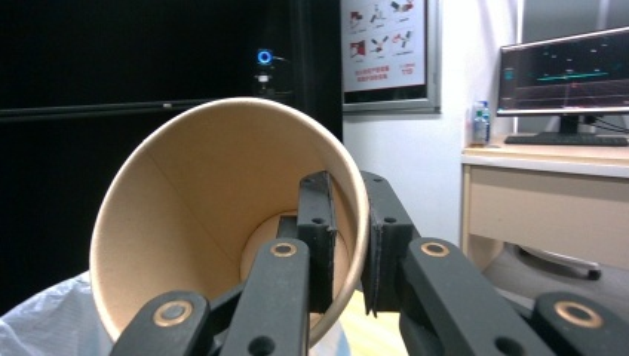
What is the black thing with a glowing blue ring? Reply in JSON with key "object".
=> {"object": "camera"}
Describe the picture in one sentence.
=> A dark robotic gripper holds the rim of a tan paper cup tilted toward the camera, in a room with a desk, a computer screen and a poster on the wall.
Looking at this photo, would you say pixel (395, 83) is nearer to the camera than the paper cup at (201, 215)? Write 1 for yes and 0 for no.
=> 0
